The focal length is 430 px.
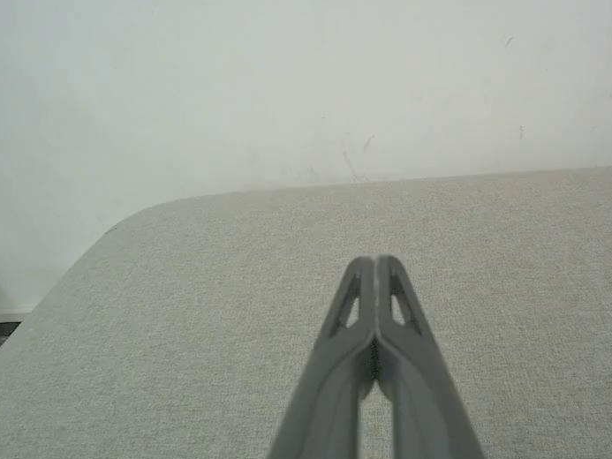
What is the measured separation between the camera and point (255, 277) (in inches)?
15.19

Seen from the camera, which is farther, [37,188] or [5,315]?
[5,315]

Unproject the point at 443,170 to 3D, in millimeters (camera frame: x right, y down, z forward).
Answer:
(200, -86, 607)

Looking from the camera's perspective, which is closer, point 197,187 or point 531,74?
point 531,74

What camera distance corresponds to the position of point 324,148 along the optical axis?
0.62 meters

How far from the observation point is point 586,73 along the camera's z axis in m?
0.50

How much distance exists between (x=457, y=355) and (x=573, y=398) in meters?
0.07

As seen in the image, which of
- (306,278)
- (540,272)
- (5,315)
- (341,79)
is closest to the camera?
(540,272)

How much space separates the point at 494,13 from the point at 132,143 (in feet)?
1.74

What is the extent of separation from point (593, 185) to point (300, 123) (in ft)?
1.26

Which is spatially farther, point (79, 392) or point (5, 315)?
point (5, 315)

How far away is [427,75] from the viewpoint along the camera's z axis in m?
0.54

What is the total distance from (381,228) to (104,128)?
45.9cm

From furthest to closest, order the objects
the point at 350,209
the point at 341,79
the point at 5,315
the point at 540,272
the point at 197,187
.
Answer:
the point at 5,315 → the point at 197,187 → the point at 341,79 → the point at 350,209 → the point at 540,272

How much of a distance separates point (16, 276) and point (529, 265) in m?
0.86

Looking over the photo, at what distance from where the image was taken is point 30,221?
772 millimetres

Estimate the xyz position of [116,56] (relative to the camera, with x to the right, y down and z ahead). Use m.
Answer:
(-0.244, -0.226, 0.596)

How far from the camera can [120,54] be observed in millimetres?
594

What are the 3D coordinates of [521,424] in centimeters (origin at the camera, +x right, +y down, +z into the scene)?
(11.5, 10.6, 22.1)

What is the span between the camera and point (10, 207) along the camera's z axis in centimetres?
76.1

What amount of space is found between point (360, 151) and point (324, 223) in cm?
22.4

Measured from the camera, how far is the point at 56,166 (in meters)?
0.71

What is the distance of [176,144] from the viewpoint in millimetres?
662
